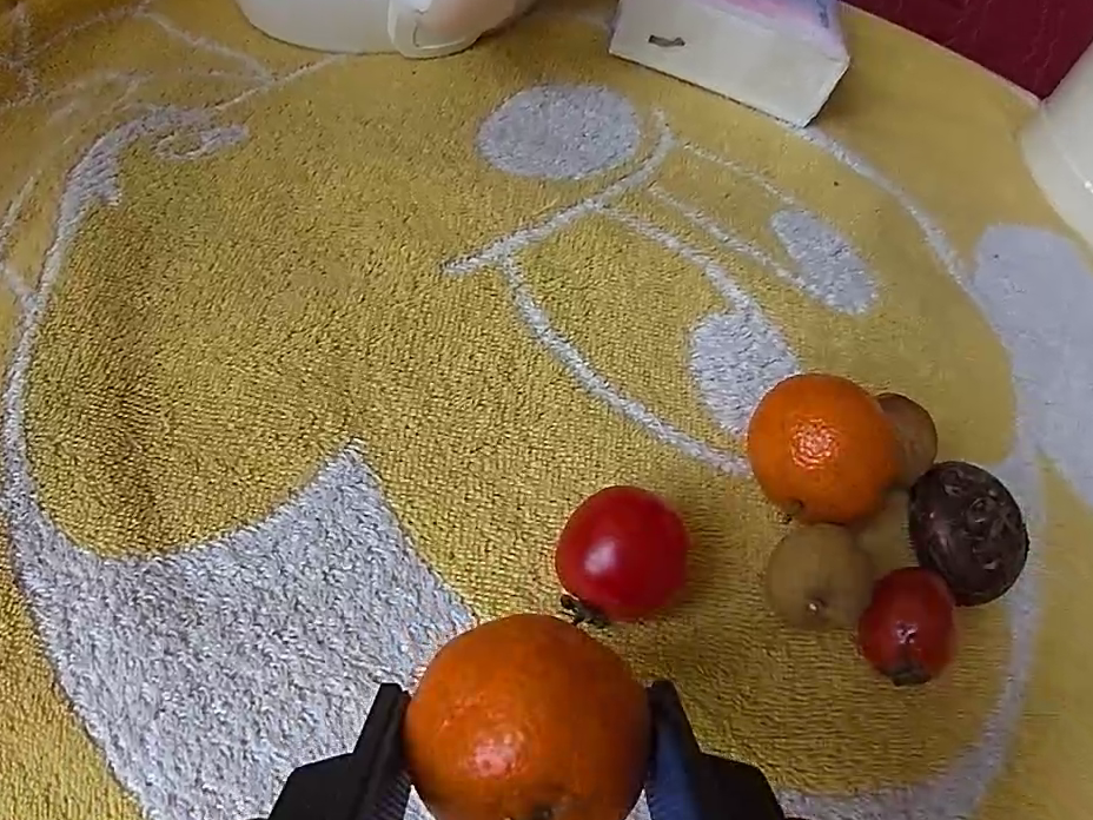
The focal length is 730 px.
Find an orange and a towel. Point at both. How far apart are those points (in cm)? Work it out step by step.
Orange: at (528, 736), depth ≈ 9.6 cm
Towel: at (179, 399), depth ≈ 16.9 cm
Gap across the image ≈ 10.7 cm
Depth gap = 16.9 − 9.6 = 7.3 cm
Straight-line distance = √(gap across the image² + depth gap²) = √(10.7² + 7.3²) = 13.0 cm
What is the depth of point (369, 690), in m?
0.15
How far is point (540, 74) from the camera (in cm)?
24.0
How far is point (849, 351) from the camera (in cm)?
20.7
